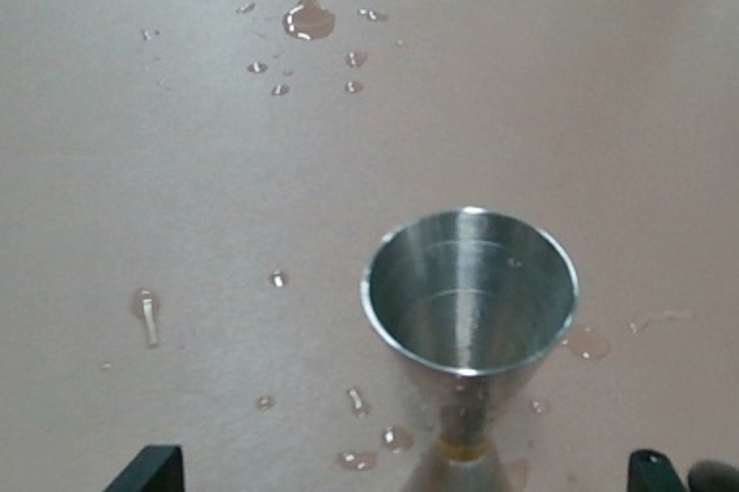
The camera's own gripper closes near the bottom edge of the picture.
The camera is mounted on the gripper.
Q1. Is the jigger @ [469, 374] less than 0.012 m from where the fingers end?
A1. no

